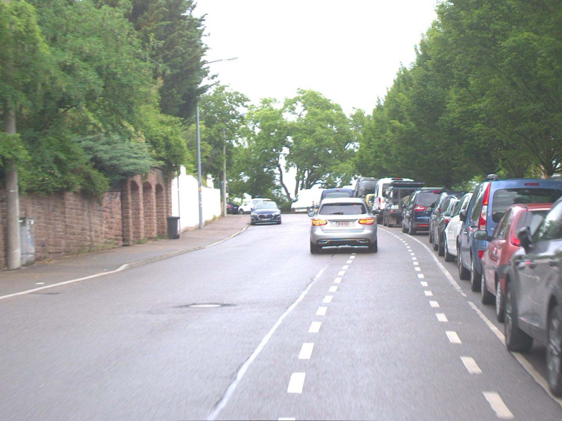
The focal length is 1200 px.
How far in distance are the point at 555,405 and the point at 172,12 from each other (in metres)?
48.7

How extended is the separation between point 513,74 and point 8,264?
1188 cm

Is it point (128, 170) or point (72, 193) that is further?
point (128, 170)

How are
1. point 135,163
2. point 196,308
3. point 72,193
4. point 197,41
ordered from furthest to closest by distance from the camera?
1. point 197,41
2. point 135,163
3. point 72,193
4. point 196,308

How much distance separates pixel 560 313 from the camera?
30.5ft

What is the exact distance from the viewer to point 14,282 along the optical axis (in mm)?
22595

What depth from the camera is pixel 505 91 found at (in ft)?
86.9

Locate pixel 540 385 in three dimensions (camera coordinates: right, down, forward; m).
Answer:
(2.12, 1.42, 9.87)

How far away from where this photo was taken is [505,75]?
25.8 meters

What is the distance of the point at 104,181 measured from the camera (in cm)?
3466

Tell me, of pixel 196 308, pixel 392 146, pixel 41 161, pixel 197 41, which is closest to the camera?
pixel 196 308

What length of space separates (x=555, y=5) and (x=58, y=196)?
1762 centimetres

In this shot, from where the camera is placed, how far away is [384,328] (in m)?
13.6

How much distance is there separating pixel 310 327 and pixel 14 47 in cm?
1493

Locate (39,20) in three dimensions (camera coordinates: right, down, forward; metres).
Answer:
(-5.37, -4.21, 26.71)

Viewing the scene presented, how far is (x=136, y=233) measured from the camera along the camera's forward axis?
4084cm

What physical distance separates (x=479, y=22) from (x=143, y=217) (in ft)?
76.1

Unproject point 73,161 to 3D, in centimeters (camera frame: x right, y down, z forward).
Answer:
(-525, -122, 3039)

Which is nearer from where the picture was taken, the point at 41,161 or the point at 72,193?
the point at 41,161

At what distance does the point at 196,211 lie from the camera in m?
57.7

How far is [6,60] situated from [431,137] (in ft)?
113

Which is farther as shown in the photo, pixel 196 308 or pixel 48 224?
pixel 48 224

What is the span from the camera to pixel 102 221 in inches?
1402
